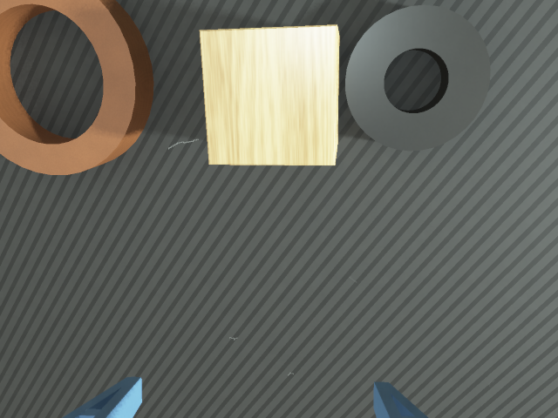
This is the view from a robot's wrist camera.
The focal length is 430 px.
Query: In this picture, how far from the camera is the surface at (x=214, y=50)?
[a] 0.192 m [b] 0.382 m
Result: a
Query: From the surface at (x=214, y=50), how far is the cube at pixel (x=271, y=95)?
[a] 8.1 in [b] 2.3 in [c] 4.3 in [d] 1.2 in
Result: d
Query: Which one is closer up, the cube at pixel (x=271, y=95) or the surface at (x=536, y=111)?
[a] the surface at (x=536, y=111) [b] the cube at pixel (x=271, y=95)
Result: b
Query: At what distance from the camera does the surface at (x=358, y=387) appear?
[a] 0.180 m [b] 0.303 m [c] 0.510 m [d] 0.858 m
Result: b
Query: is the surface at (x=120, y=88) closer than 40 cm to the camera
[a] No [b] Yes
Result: b
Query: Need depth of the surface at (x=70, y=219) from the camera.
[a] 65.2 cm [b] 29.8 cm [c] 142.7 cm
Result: b
